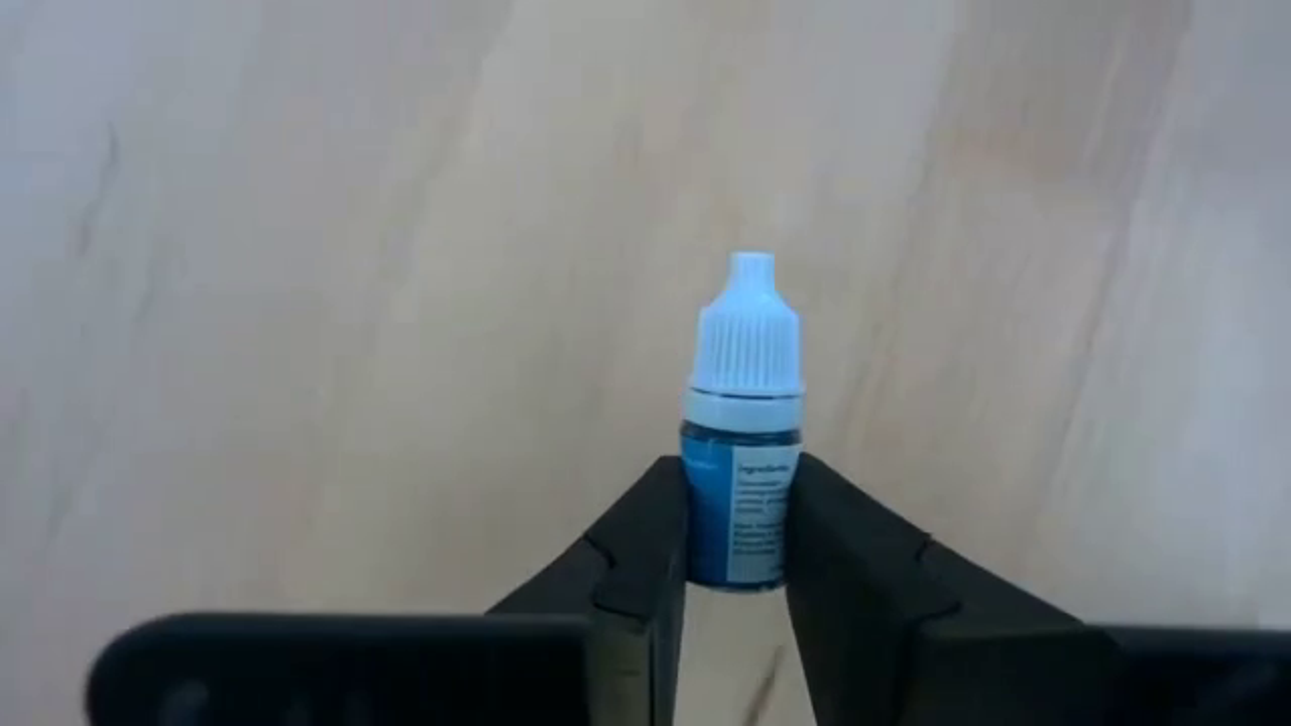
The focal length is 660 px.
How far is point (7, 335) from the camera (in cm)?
13.0
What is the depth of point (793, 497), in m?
0.089
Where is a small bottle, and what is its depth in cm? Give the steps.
Location: (741, 436)
Edge pixels: (735, 590), (746, 253)
Apparent span = √((746 - 735)² + (590 - 253)²) = 337 px
Physical span ≈ 4.9 cm
Depth = focal length · physical span / apparent span = 660 · 4.9 / 337 = 9.6 cm
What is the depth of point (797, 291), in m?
0.135
